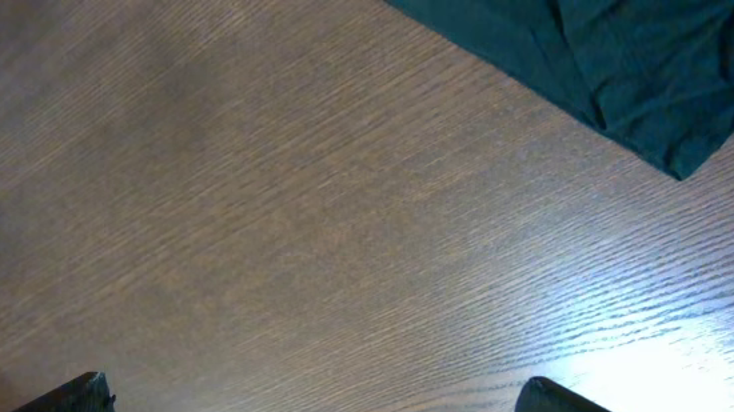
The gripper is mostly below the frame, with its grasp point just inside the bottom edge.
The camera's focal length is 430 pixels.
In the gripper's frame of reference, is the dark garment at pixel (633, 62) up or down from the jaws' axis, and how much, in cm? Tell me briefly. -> It's 6.2 centimetres up in the gripper's frame.
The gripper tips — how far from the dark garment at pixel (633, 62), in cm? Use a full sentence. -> Measured from the fingertips, the dark garment at pixel (633, 62) is 24.6 centimetres away.
